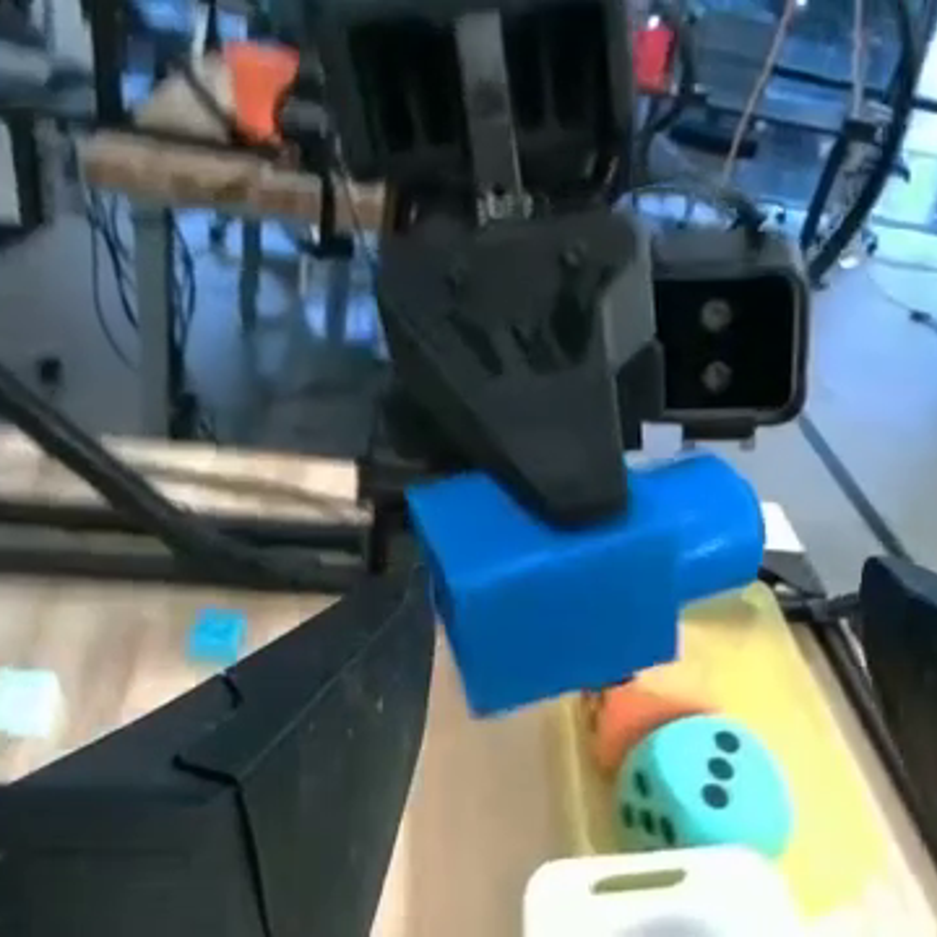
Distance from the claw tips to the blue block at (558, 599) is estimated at 24 mm.
